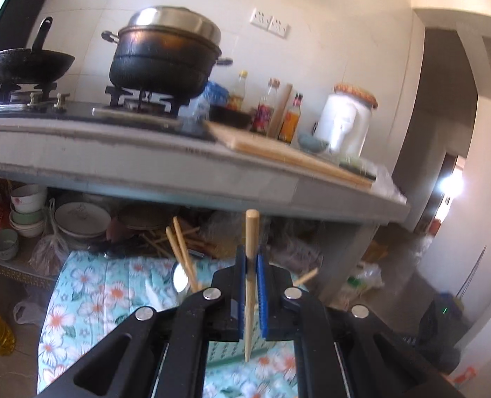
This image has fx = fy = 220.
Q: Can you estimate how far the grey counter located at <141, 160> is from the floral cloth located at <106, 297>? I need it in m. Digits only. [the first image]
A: 0.253
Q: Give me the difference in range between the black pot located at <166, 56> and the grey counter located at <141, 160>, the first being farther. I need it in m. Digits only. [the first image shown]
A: 0.076
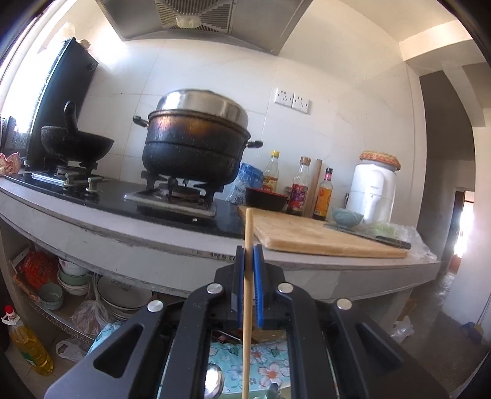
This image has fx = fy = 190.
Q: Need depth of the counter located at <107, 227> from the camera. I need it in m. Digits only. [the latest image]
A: 0.201
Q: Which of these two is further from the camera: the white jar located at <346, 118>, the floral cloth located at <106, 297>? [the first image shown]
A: white jar
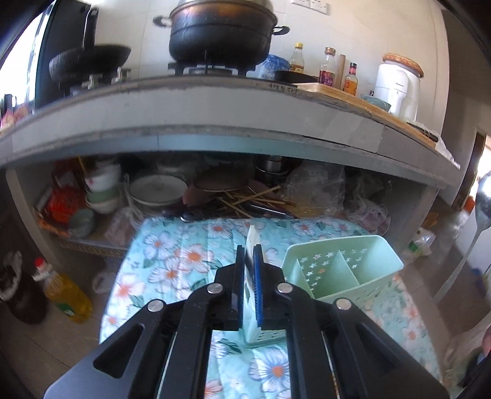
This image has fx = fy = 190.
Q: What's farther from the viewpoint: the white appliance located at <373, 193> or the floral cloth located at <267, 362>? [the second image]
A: white appliance
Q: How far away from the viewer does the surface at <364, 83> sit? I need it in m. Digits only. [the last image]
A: 0.621
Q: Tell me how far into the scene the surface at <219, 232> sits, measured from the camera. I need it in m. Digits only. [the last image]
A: 0.369
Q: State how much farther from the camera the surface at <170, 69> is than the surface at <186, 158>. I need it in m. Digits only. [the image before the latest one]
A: 0.283
